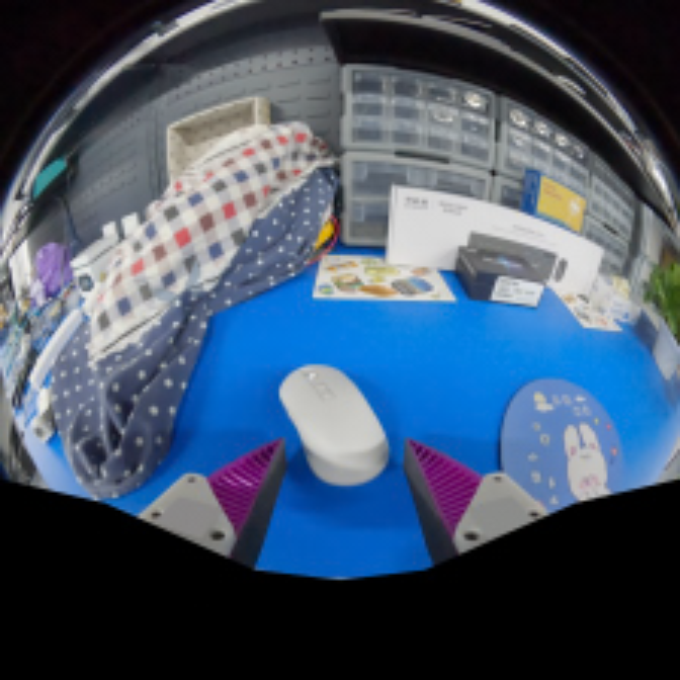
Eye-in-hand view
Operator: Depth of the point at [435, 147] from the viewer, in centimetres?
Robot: 35.4 cm.
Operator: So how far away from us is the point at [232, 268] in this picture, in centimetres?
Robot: Estimated at 33.2 cm.
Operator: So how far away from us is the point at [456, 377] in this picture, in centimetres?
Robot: The point at [456, 377] sits about 25.8 cm away.
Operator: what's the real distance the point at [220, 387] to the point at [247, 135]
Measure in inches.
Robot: About 16.9 in, straight-line.
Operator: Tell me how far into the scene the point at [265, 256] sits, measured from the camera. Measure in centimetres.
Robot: About 35.1 cm.
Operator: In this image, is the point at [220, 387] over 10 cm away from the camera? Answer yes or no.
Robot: yes
